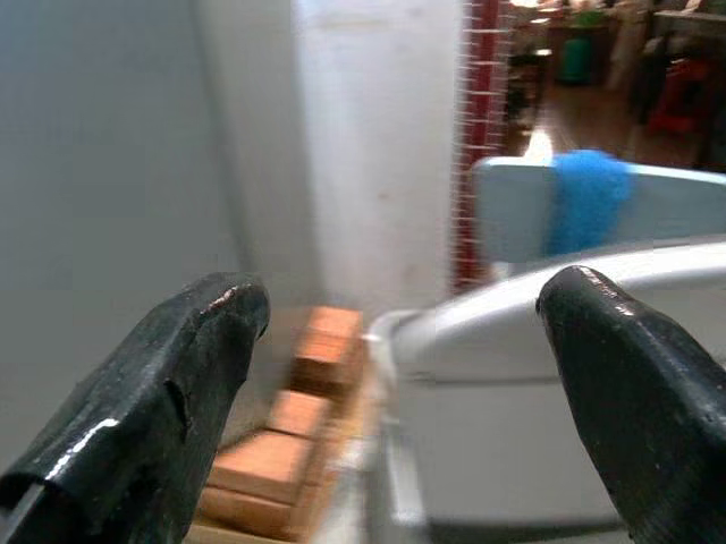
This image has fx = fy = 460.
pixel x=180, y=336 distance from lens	7cm
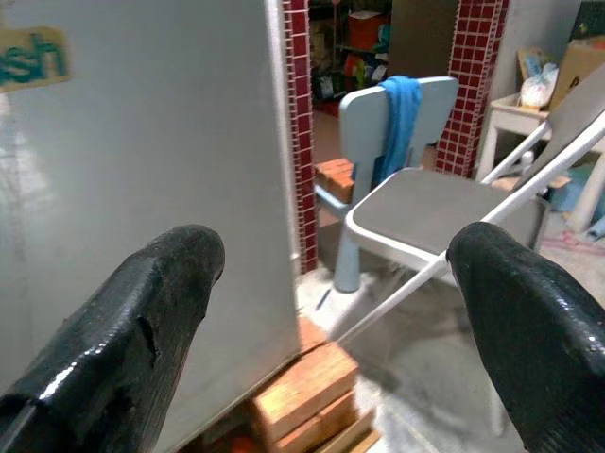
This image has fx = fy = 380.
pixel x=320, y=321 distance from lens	110cm
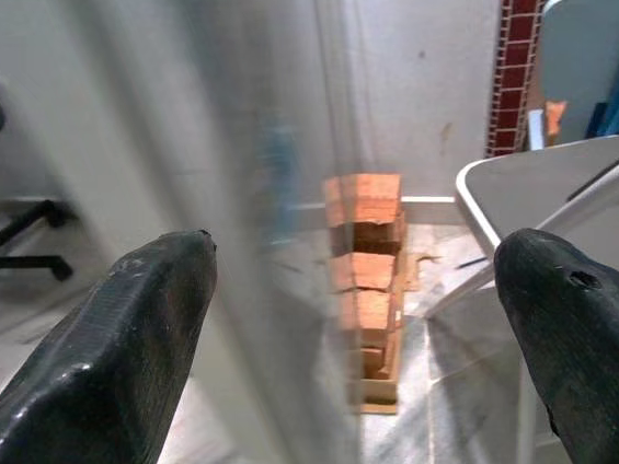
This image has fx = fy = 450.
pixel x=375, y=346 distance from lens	80cm
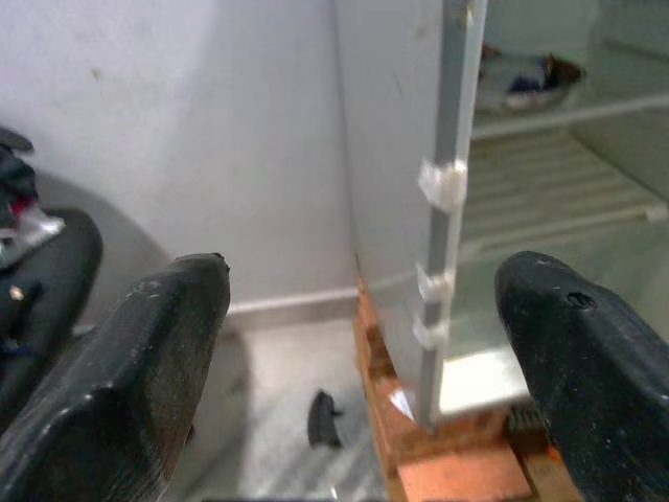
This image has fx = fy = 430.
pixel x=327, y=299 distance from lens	102cm
